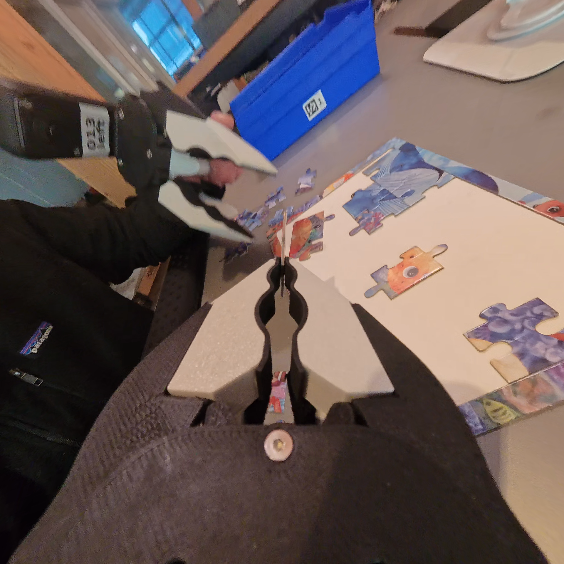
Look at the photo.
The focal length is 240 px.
When you look at this photo, can you tell me which of the two, point (57,10) or the white puzzle tray @ (457,232), is positioned farther away from the camera that took it?
A: the white puzzle tray @ (457,232) B: point (57,10)
B

Find the distance between the white puzzle tray @ (457,232) and the blue bin @ (305,91).
A: 63.5 centimeters B: 39.9 centimeters C: 101.1 centimeters
B

What is the true 3D distance from point (57,10) to point (238,293)?
A: 163.1 centimeters B: 500.7 centimeters C: 285.8 centimeters D: 93.1 centimeters
B

What is the distance between point (540,326) and point (110,117), measured point to point?
A: 35.6 centimeters B: 56.5 centimeters
A

From where this photo was taken, how far away is the blue bin @ (305,91)?
A: 11.6 centimeters B: 6.0 centimeters C: 43.3 centimeters D: 22.4 centimeters
C

depth of point (562,272) relative to point (238,293), how much more
A: 2.8 centimeters B: 4.8 centimeters
B

From where this photo was taken, how far away is point (222,367)?
A: 14.6 centimeters B: 30.6 centimeters C: 64.2 centimeters D: 7.0 centimeters
D

Work out how far point (110,117) is from the camera's viewpoint.
A: 88.1 centimeters B: 54.5 centimeters C: 33.7 centimeters D: 20.8 centimeters
D

